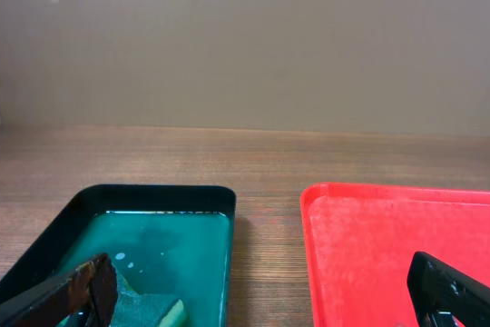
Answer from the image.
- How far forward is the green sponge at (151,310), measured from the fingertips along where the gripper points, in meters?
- Approx. 0.081 m
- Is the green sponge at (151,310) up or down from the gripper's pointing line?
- Down
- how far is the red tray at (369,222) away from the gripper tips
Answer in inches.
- Approx. 12.3 in
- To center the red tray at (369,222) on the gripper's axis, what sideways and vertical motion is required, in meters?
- Right by 0.135 m, down by 0.159 m
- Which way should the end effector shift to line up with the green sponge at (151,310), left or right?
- Left
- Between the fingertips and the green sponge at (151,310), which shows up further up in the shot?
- The fingertips
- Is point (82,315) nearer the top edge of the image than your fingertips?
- No
